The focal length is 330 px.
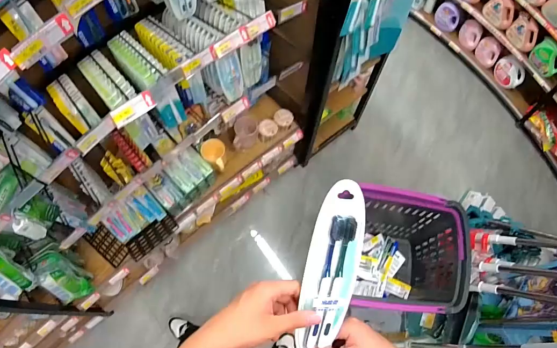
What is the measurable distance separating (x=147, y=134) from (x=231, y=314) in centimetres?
63.7

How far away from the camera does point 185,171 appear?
3.873ft

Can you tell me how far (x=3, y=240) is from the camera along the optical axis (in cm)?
70.4

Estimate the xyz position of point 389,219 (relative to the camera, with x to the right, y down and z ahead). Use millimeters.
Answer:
(498, 184, 1409)

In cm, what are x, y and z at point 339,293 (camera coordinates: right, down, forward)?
(7.8, 14.4, 38.5)

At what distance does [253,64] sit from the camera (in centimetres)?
91.3

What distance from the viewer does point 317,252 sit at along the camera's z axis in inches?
14.71

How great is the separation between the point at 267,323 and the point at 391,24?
1.080 m

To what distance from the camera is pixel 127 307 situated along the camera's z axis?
1356mm

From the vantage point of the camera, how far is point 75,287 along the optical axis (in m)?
0.928

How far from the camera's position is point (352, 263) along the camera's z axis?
383 mm

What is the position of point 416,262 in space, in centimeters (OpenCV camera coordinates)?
(68.7, 39.5, 148.4)

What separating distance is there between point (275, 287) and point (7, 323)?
40.03 inches

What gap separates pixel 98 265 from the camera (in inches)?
44.13

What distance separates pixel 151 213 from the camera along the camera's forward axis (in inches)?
46.29

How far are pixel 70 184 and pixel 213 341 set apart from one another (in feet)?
3.584

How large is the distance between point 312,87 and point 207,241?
0.857m
